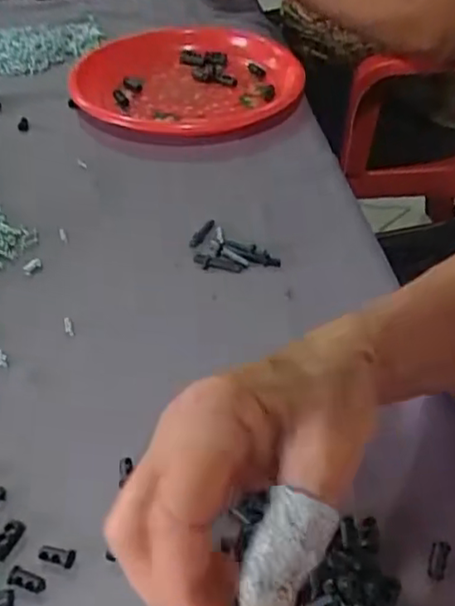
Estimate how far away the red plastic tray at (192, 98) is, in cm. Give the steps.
Opposite edges: (68, 84), (304, 84)
Real size ≈ 24.1 cm
Size in the image = 304 - 68 = 236 px
Focal length ≈ 640 px
Depth = focal length * real size / size in the image = 640 * 24.1 / 236 = 65.4 cm
